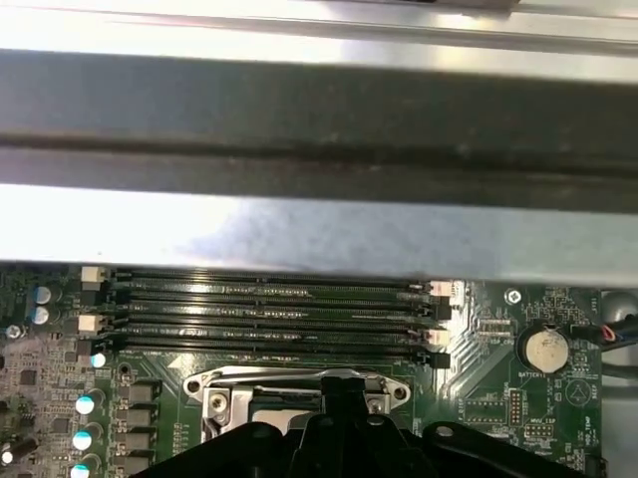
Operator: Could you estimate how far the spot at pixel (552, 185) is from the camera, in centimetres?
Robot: around 3.6 centimetres
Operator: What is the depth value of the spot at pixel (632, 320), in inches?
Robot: around 7.7 inches
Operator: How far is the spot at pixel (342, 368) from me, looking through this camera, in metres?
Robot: around 0.176 metres
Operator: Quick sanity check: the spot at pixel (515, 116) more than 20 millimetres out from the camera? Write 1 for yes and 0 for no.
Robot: 1
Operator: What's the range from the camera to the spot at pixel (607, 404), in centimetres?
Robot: around 19.8 centimetres
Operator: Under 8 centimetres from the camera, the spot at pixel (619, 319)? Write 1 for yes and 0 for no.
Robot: 0
